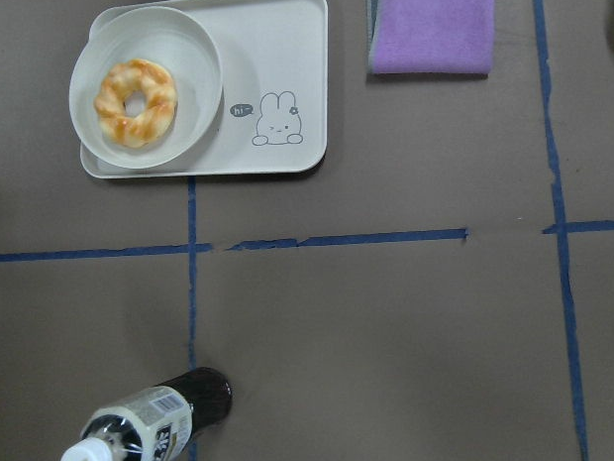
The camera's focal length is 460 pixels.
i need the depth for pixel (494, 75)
48.5 cm.

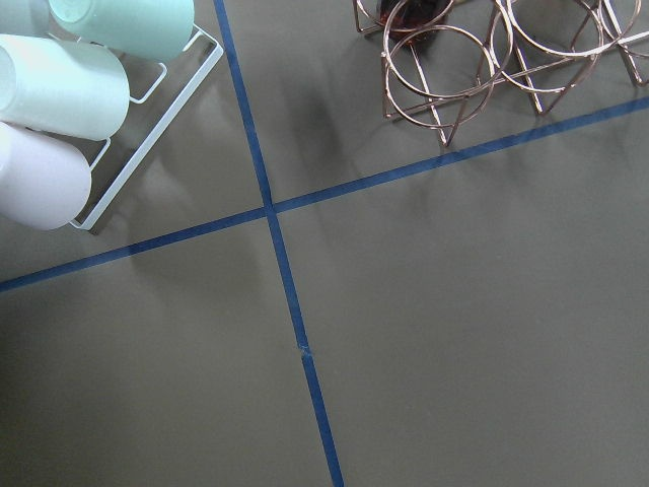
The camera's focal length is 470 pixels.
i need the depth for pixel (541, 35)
42.8 cm.

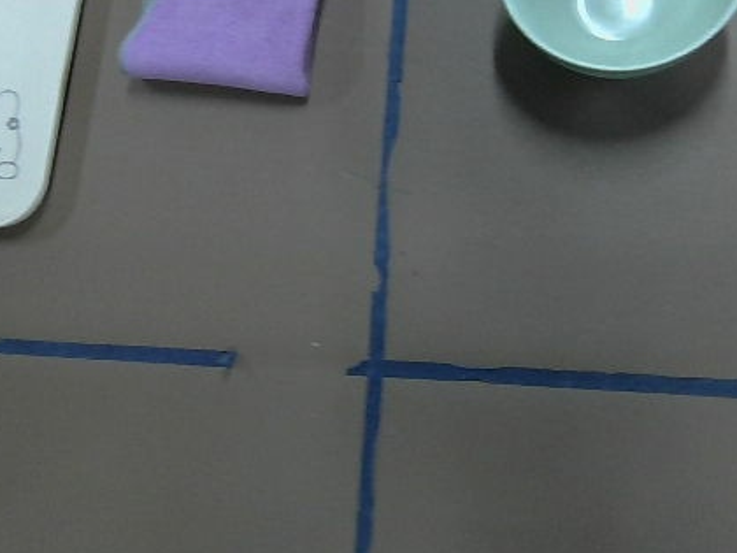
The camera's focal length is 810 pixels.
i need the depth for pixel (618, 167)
46.3 cm.

